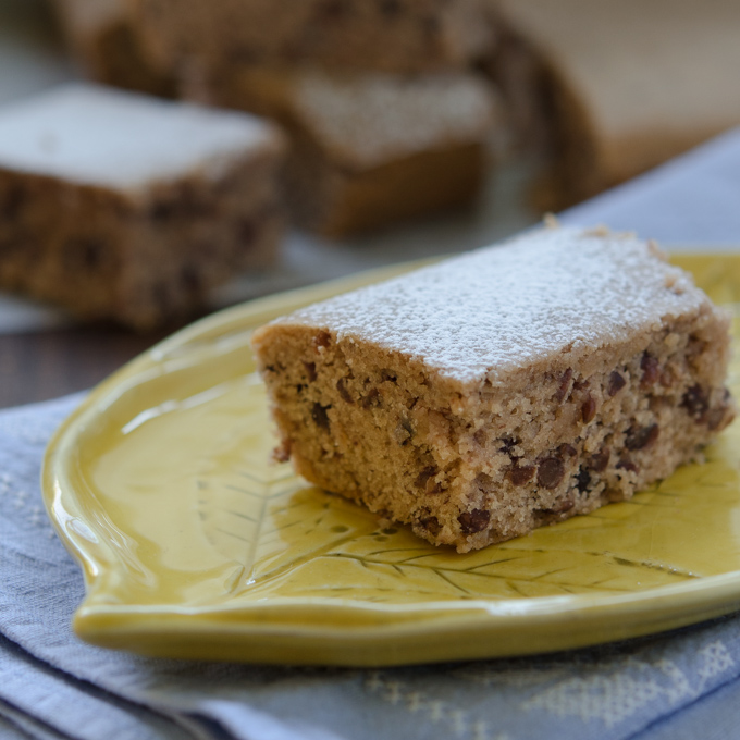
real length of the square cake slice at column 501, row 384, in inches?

It comes to about 2.7 in.

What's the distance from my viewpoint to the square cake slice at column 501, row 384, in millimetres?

About 209 mm.

